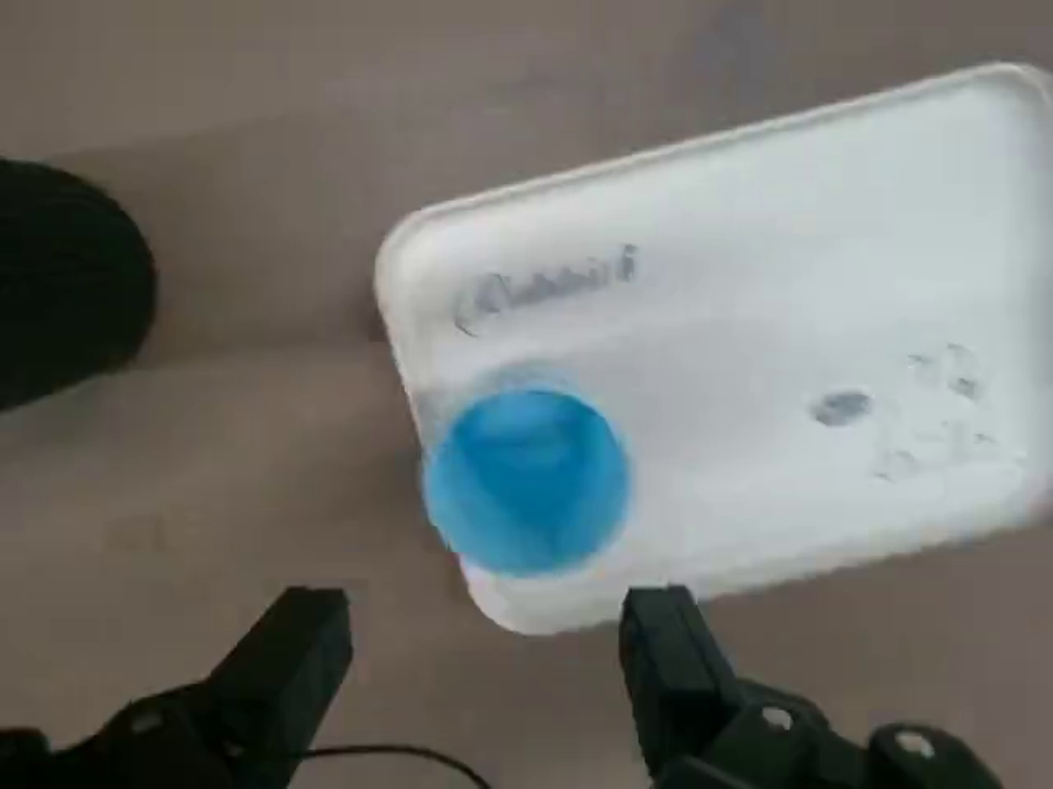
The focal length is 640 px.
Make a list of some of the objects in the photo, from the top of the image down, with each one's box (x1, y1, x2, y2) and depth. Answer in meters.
white foam tray: [377, 64, 1053, 633]; 0.305 m
blue plastic cup: [423, 388, 630, 577]; 0.251 m

